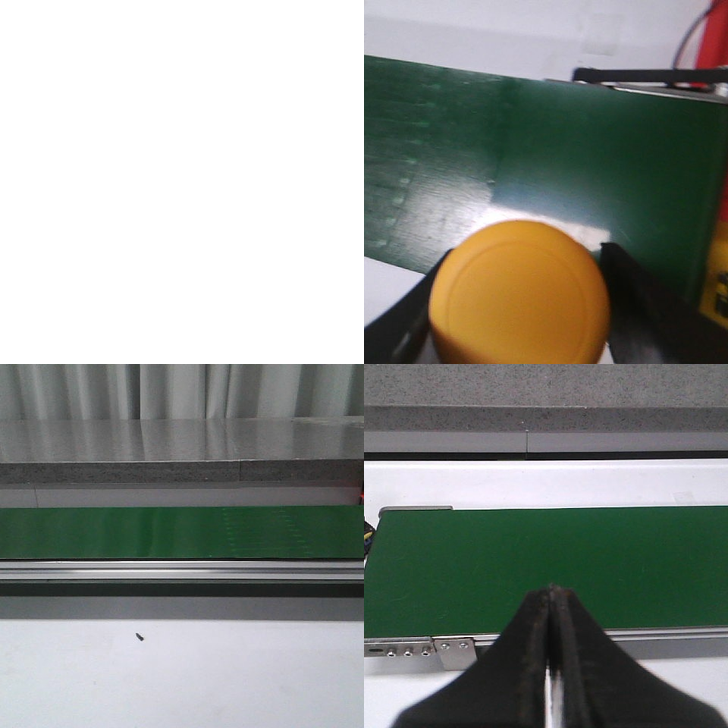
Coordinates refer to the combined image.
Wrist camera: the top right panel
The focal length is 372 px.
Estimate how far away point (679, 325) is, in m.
0.072
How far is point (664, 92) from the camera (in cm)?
24.1
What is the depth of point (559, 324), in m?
0.078
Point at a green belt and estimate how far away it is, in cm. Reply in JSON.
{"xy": [516, 167], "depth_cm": 25.2}
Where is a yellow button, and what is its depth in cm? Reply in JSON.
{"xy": [519, 295], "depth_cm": 8.0}
